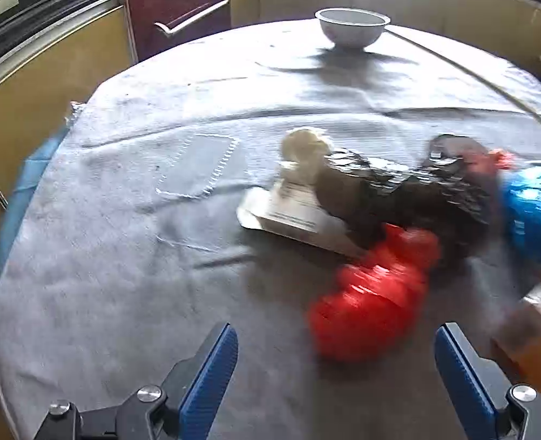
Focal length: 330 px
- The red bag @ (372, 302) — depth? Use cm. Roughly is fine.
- 15 cm
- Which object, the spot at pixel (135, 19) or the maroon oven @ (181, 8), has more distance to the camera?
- The maroon oven @ (181, 8)
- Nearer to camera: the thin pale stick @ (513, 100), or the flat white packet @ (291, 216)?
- The flat white packet
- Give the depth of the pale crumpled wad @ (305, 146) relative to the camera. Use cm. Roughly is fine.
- 25 cm
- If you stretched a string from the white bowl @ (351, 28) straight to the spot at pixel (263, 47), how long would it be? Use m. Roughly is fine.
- 0.15 m
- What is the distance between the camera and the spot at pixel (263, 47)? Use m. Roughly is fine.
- 0.50 m
